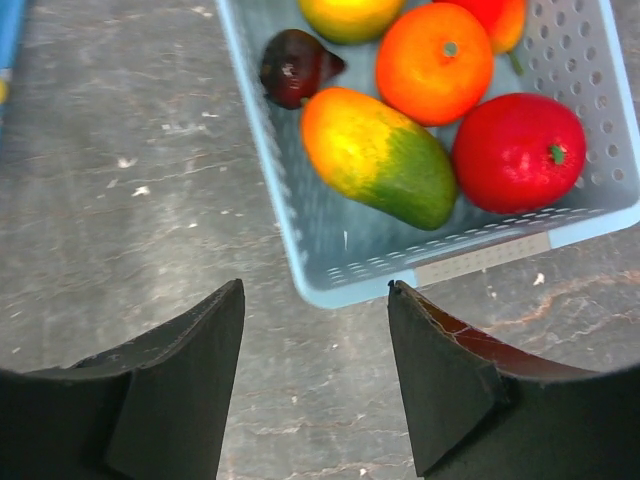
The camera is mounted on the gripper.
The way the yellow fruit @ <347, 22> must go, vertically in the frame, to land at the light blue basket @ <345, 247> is down.
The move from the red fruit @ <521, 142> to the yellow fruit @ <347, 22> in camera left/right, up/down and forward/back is 0.102 m left, 0.082 m up and 0.019 m forward.
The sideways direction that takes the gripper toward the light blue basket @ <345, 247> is right.
